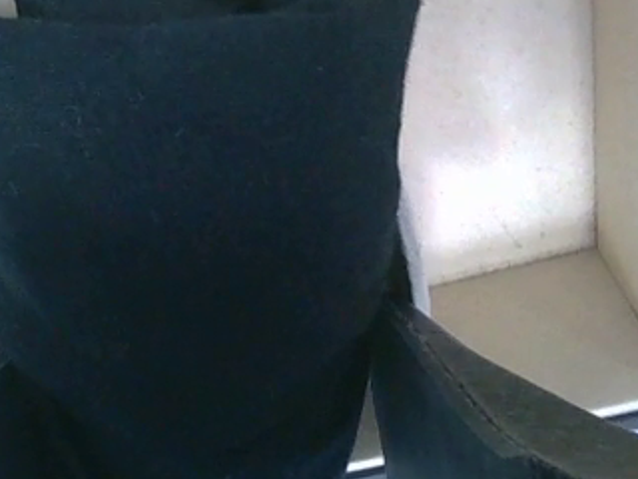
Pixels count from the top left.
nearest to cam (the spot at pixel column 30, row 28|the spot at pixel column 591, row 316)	the spot at pixel column 30, row 28
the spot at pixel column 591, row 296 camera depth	7.1 in
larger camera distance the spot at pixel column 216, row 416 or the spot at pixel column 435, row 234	the spot at pixel column 435, row 234
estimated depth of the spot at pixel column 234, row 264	3.9 in
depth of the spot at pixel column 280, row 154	3.6 in
